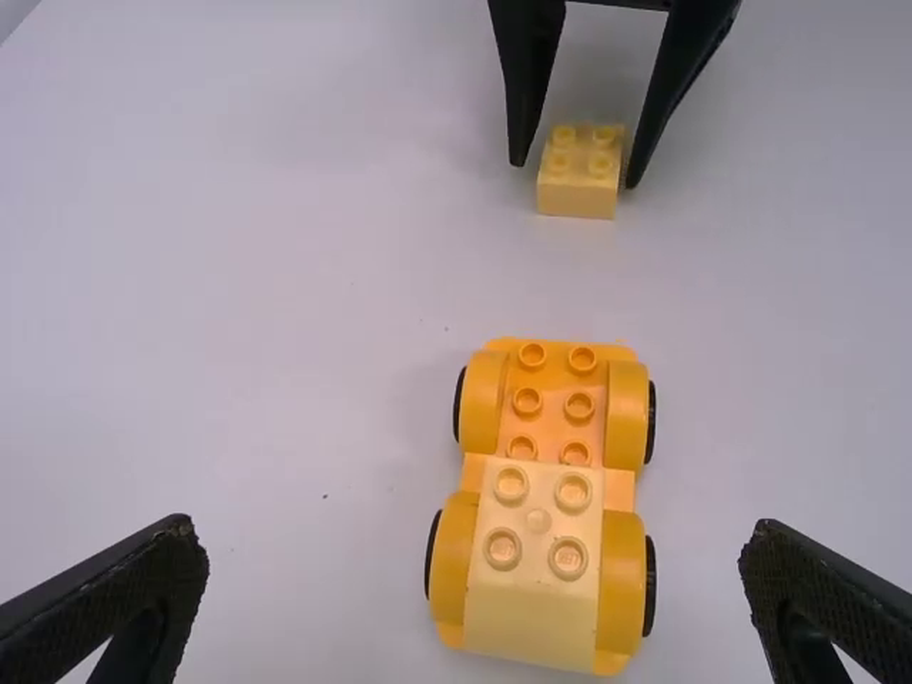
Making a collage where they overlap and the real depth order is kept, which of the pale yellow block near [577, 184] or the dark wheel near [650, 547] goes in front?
the dark wheel
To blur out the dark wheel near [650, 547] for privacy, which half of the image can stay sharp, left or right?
left
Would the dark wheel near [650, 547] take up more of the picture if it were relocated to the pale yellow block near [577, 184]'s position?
no
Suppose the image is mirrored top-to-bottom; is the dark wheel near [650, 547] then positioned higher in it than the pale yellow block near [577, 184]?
yes
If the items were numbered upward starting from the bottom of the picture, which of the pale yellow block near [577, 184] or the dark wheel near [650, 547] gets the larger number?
the pale yellow block
